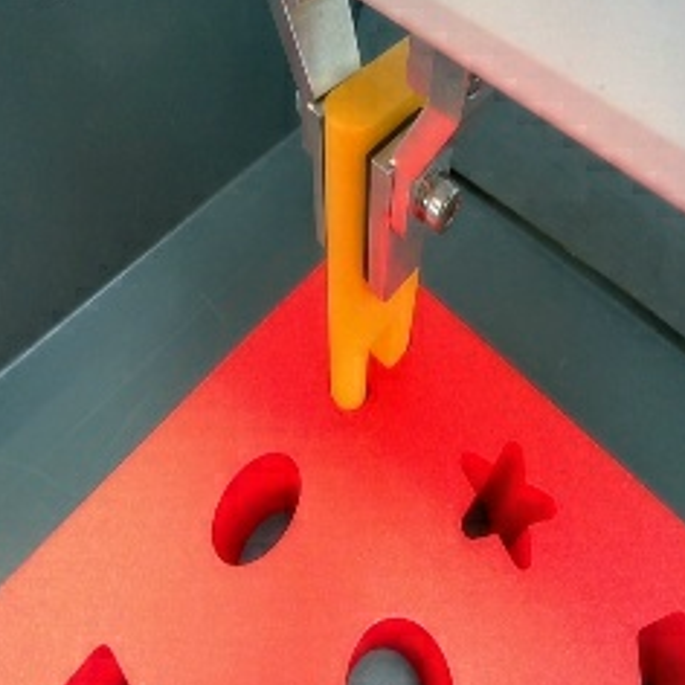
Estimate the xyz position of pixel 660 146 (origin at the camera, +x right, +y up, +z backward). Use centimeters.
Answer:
(4.3, 2.0, -6.0)

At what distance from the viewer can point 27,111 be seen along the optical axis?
0.220 metres

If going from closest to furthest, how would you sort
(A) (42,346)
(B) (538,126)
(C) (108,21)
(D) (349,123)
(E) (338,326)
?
(D) (349,123) → (E) (338,326) → (C) (108,21) → (A) (42,346) → (B) (538,126)

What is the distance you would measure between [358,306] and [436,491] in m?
0.063

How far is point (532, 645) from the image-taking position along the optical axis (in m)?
0.151

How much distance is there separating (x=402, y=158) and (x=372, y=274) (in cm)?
3.3

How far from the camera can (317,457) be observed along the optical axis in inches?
7.03

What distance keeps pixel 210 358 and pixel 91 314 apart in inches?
3.03

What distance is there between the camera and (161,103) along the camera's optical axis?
0.264m

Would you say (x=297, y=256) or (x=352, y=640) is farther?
(x=297, y=256)

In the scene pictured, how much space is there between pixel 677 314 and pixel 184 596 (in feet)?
0.921

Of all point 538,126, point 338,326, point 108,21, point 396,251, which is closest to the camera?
point 396,251

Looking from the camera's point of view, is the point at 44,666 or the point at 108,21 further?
the point at 108,21

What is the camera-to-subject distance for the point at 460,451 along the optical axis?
18.1 centimetres

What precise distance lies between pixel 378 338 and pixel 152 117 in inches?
6.97

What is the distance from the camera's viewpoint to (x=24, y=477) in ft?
0.732

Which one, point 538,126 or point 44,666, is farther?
point 538,126

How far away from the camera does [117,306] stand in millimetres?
269

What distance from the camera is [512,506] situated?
0.614 feet

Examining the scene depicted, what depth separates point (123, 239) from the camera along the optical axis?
27.3cm

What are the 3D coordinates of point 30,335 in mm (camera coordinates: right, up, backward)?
(-174, 3, -252)

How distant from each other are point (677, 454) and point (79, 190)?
33.9 centimetres

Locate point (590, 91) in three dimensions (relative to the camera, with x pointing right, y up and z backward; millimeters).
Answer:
(35, 27, -64)
